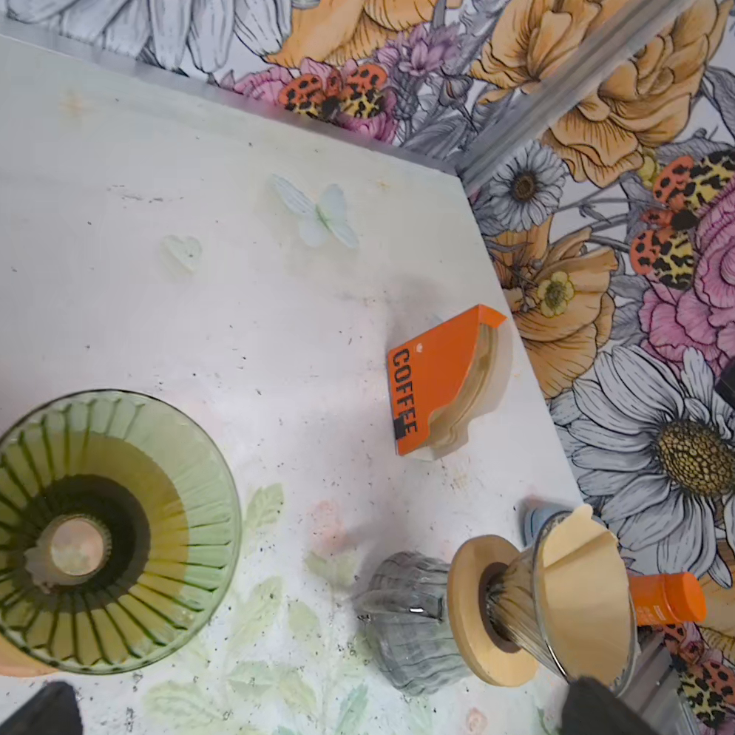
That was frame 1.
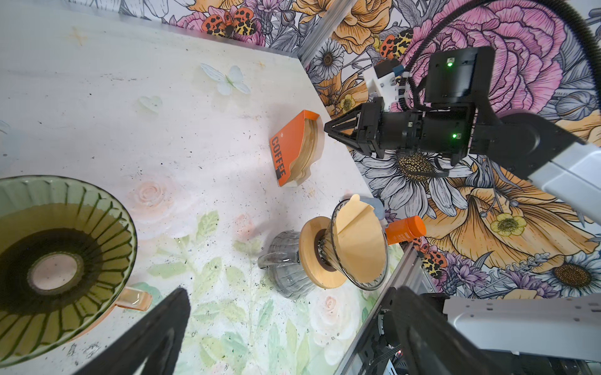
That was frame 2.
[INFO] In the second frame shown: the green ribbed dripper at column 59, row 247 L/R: left
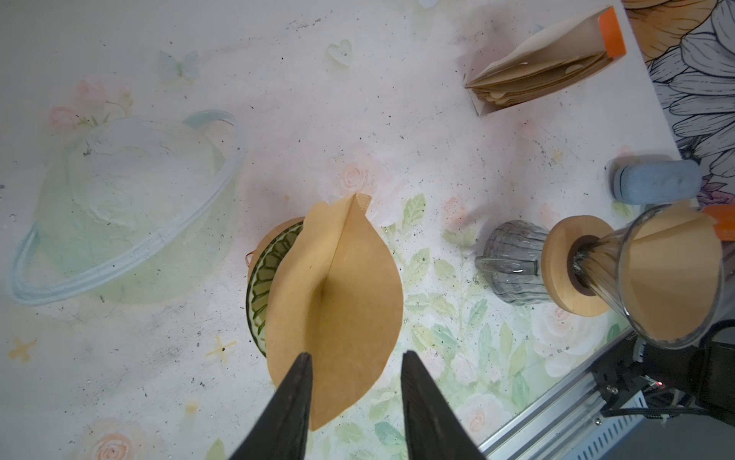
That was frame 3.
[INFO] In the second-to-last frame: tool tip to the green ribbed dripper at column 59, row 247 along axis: 3 inches
